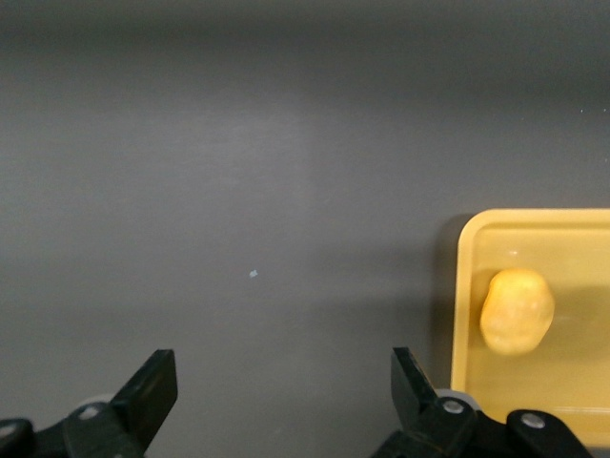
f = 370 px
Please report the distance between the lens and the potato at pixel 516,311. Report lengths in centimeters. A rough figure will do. Roughly 37 cm.
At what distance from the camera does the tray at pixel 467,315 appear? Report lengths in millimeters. 395 mm or so.
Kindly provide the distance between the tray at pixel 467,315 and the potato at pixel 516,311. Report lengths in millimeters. I get 47 mm.
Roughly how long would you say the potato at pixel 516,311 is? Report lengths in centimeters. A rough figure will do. My estimate is 9 cm.
